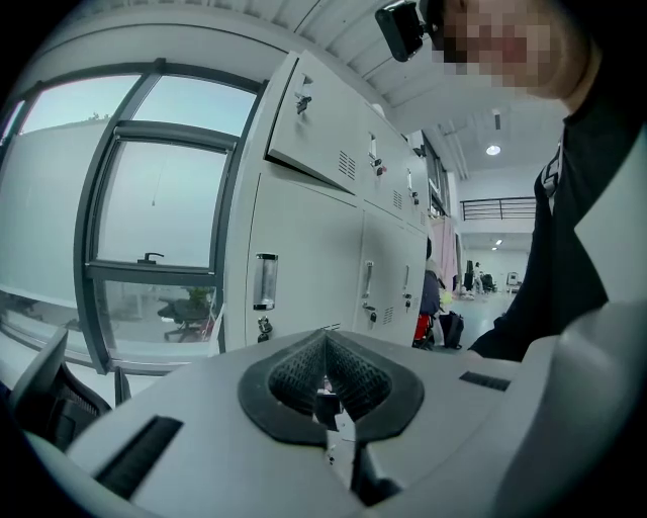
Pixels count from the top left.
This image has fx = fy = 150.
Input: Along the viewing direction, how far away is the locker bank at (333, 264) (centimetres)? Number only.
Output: 36.5
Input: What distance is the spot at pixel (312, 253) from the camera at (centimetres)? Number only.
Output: 32.9
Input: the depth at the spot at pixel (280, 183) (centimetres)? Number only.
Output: 27.7
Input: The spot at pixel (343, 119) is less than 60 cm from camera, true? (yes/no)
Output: yes
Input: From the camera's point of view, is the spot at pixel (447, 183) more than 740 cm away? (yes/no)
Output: no
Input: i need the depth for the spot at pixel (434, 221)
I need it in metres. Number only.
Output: 1.264
